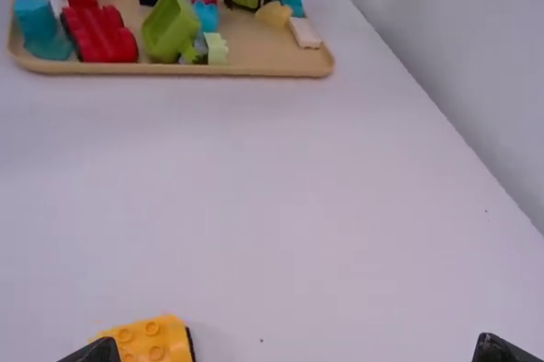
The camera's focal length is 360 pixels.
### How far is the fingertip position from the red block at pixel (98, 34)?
Around 434 millimetres, I'd say.

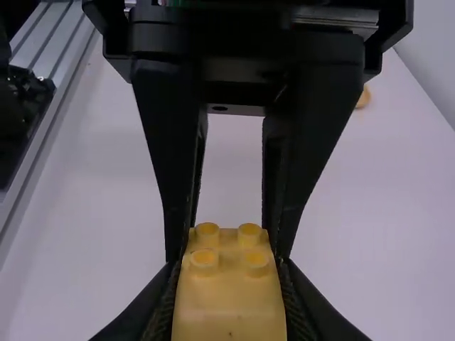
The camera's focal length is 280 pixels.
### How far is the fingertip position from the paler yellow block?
Around 15 millimetres, I'd say.

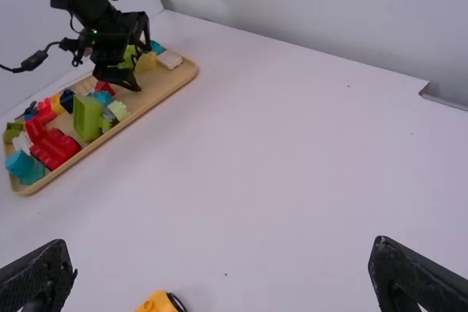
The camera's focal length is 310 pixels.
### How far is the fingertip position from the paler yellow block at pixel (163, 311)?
Around 207 millimetres, I'd say.

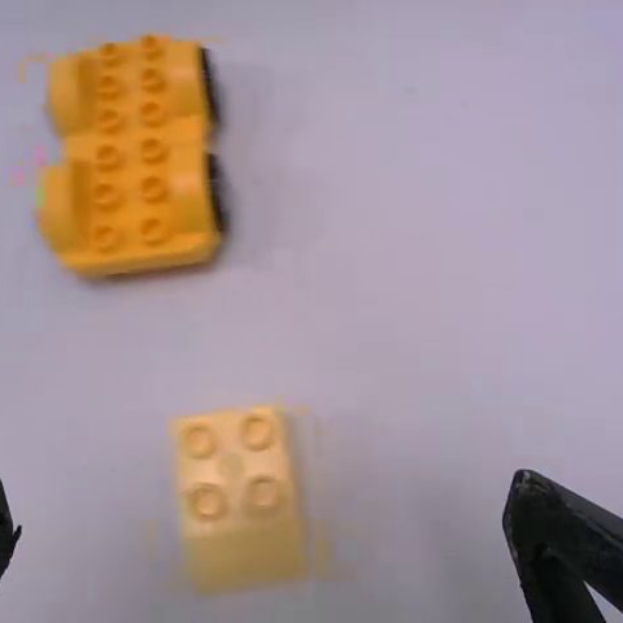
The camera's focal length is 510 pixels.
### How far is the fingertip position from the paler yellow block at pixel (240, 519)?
Around 41 millimetres, I'd say.

